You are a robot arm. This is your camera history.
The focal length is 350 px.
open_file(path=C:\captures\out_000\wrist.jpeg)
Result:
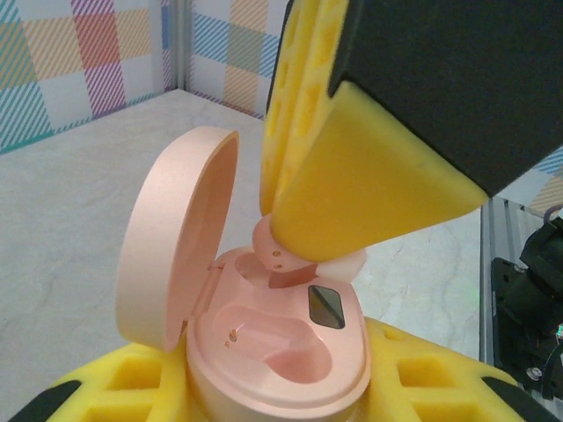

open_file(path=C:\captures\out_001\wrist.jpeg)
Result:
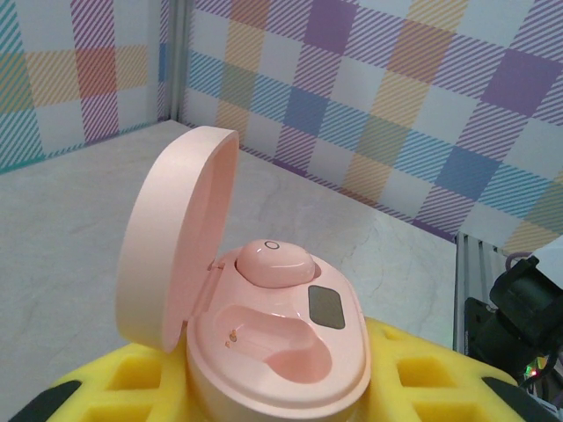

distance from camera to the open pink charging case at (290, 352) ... 0.070 metres
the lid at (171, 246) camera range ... 0.060 metres
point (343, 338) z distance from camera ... 0.073 metres
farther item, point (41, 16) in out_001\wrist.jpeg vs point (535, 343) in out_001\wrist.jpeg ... Point (41, 16) in out_001\wrist.jpeg
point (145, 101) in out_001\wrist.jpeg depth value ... 0.806 metres
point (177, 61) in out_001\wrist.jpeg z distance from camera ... 0.811 metres
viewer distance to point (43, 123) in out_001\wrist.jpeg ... 0.603 metres
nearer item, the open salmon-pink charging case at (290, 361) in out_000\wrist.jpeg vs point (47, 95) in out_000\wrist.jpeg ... The open salmon-pink charging case at (290, 361) in out_000\wrist.jpeg
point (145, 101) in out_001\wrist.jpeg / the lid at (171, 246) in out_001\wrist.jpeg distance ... 0.844 metres
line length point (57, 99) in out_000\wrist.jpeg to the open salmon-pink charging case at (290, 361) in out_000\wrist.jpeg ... 0.698 metres
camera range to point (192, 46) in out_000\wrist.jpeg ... 0.818 metres
